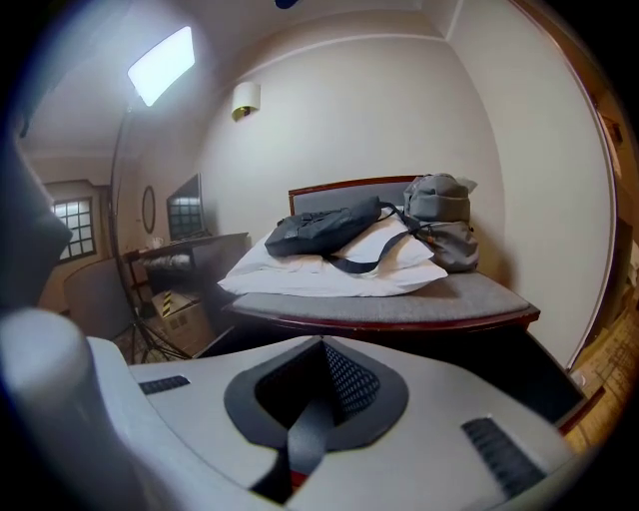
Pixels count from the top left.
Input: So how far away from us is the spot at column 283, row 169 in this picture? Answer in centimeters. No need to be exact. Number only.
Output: 85
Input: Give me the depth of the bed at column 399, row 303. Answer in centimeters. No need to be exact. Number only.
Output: 33
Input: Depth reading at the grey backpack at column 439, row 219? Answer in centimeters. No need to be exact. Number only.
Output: 43
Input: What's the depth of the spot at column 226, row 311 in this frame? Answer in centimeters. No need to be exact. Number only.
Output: 41
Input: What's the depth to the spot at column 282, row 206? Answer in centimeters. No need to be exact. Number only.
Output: 91
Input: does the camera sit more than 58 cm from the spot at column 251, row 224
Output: Yes.
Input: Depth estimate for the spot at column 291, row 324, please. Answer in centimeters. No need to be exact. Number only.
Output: 34
